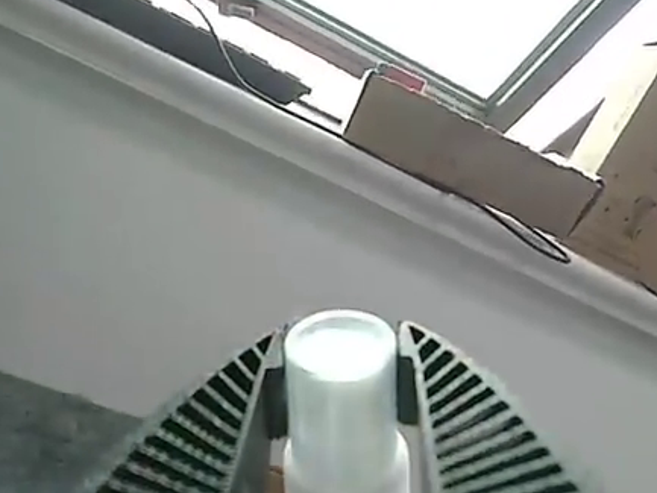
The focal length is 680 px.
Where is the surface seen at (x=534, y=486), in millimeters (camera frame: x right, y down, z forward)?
(26, 31, 87)

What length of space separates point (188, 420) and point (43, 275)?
44.5 centimetres

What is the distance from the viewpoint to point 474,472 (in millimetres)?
91

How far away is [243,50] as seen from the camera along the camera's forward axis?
417 millimetres

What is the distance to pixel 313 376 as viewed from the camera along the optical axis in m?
0.120

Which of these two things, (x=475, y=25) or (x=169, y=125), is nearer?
(x=169, y=125)

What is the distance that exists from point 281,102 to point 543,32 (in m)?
0.416

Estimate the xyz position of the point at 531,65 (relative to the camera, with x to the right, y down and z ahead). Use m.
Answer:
(0.218, -0.194, 0.734)

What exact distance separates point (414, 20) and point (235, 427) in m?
0.690

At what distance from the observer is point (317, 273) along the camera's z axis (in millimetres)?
540

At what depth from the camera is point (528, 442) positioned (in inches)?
3.75

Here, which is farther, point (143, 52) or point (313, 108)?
point (313, 108)

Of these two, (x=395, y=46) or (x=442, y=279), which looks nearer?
(x=442, y=279)

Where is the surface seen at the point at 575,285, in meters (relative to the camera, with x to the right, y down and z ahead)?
(0.187, 0.030, 0.514)

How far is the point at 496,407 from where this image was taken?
0.103 meters

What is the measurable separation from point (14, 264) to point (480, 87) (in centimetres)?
51.7

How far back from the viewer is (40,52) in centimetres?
47.5

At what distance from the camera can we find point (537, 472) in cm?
9.0

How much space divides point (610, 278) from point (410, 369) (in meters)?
0.442

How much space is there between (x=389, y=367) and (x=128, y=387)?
1.498ft

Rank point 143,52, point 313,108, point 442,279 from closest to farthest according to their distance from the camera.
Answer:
point 143,52 < point 313,108 < point 442,279

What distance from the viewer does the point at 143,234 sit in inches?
20.20

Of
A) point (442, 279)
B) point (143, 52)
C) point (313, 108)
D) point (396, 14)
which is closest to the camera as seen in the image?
point (143, 52)
